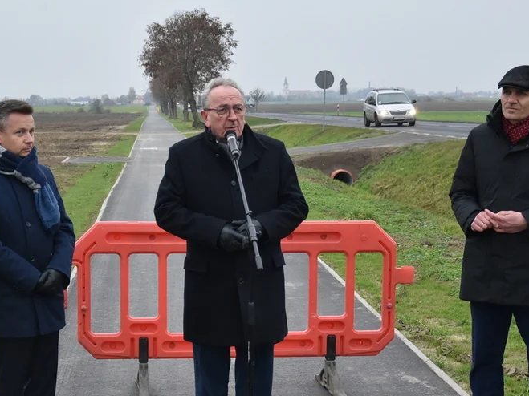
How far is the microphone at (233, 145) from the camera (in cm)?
459.8
